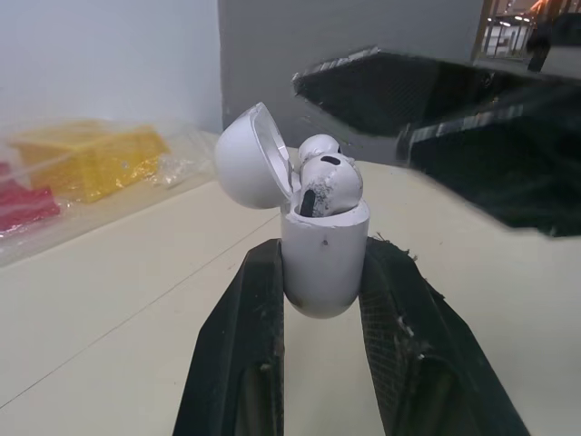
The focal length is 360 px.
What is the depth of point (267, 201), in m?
0.08
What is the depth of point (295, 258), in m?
0.08
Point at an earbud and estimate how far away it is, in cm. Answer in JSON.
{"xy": [331, 182], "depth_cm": 7.5}
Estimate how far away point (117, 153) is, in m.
0.51
